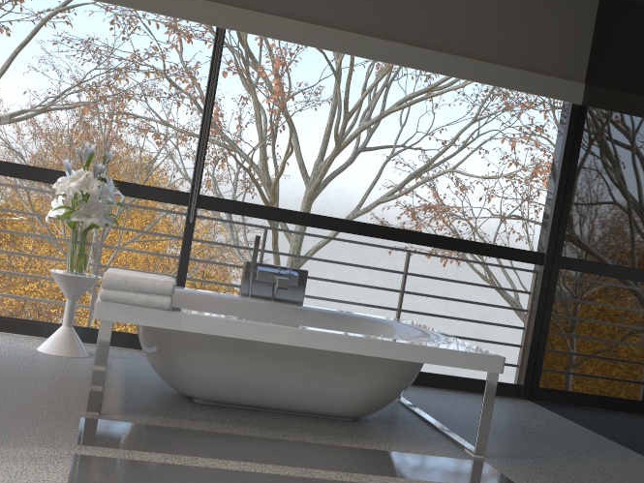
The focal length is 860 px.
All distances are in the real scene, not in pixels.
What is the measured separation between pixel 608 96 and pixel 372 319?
91.4 inches

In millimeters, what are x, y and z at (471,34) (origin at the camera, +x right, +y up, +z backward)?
(1041, 1446, -6052)

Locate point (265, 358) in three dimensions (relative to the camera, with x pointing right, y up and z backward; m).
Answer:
(-0.27, -0.57, -4.14)

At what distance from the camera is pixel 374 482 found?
3417 mm

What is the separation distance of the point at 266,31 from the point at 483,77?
156 cm

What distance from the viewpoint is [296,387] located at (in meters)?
4.26

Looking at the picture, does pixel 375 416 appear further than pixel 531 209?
No

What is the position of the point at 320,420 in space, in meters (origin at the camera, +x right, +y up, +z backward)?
(-0.01, -0.92, -4.40)

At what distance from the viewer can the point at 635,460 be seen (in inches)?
186

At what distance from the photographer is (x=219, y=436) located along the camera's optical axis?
374cm

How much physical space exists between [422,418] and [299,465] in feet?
5.17

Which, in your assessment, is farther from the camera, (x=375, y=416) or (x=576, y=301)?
(x=576, y=301)

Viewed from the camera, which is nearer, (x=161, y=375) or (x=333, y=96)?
(x=161, y=375)

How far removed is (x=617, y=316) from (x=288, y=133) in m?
3.40

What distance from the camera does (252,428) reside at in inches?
157

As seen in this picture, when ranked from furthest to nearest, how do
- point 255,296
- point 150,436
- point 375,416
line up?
point 255,296 → point 375,416 → point 150,436

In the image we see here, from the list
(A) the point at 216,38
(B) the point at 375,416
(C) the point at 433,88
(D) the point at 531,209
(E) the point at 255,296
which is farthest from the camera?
(C) the point at 433,88

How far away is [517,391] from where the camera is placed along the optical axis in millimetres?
6281

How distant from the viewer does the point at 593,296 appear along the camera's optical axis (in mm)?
5675

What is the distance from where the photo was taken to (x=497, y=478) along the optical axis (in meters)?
3.81

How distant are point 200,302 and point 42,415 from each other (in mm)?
1499

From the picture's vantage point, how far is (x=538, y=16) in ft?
20.2

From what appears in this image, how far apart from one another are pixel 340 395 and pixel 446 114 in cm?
442
